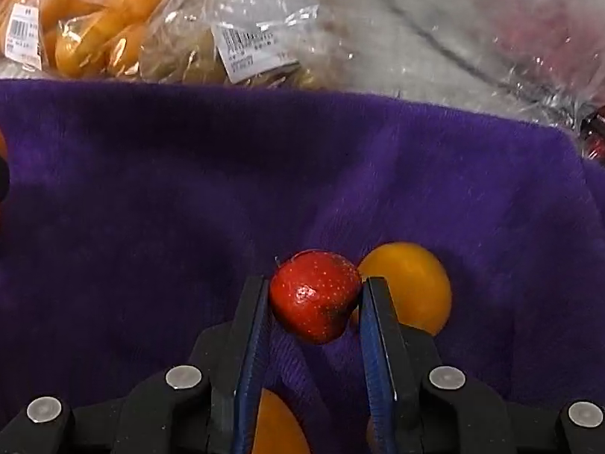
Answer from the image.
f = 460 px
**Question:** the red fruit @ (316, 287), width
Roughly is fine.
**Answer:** About 0.02 metres.

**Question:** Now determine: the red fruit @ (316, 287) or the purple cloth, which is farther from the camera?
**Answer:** The purple cloth.

